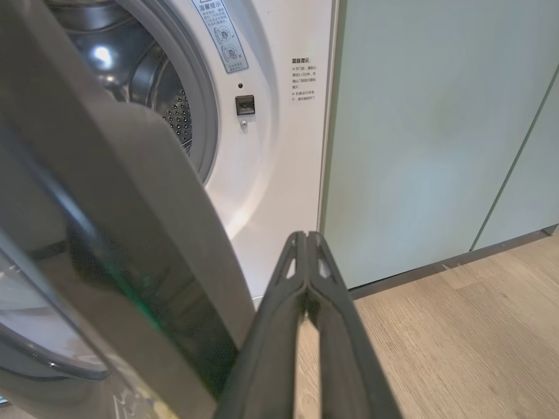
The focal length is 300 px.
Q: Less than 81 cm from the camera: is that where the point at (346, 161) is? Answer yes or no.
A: yes
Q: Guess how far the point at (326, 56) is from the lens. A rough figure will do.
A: 32 cm
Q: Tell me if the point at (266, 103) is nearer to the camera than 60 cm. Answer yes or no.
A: yes
